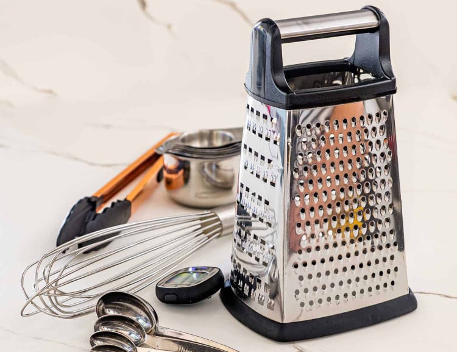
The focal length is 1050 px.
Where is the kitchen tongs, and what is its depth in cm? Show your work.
Pixel: (117, 208)
Opposite edges: (56, 244), (177, 133)
Size in the image = √((177 − 56)² + (244 − 133)²) = 164 px
Actual size ≈ 14.3 cm
Depth = focal length × actual size / size in the image = 1050 × 14.3 / 164 = 91.6 cm
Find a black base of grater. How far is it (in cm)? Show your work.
Pixel: (318, 323)
Opposite edges: (233, 315), (415, 308)
Size in the image = √((415 − 233)² + (315 − 308)²) = 182 px
Actual size ≈ 13.4 cm
Depth = focal length × actual size / size in the image = 1050 × 13.4 / 182 = 77.3 cm
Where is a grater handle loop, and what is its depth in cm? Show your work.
Pixel: (327, 24)
Opposite edges: (279, 30), (378, 19)
Size in the image = √((378 − 279)² + (30 − 19)²) = 100 px
Actual size ≈ 6.8 cm
Depth = focal length × actual size / size in the image = 1050 × 6.8 / 100 = 71.4 cm
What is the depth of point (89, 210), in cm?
89.9
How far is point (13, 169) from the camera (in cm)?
104.8
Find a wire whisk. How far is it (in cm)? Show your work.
Pixel: (117, 262)
Opposite edges: (26, 296), (233, 216)
Size in the image = √((233 − 26)² + (296 − 216)²) = 222 px
Actual size ≈ 17.8 cm
Depth = focal length × actual size / size in the image = 1050 × 17.8 / 222 = 84.2 cm
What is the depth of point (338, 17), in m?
0.723
